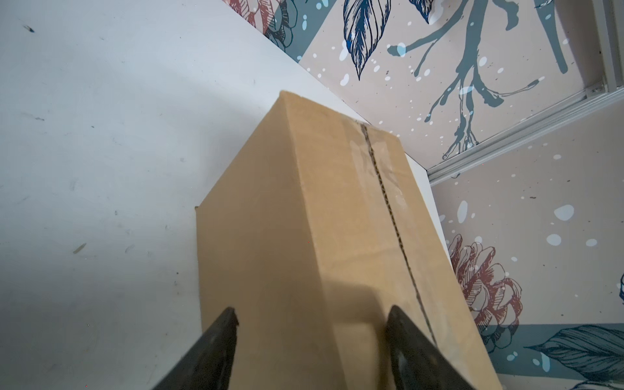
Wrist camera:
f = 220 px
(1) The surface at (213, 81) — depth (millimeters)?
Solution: Approximately 302 mm
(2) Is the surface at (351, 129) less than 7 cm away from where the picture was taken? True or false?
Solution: False
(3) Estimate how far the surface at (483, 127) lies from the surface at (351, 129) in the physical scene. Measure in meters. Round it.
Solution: Approximately 0.67 m
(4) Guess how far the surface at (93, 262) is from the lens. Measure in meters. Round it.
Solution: Approximately 0.16 m
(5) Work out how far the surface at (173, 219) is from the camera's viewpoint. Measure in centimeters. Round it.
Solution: Approximately 21 cm
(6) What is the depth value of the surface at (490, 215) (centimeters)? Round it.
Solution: Approximately 60 cm
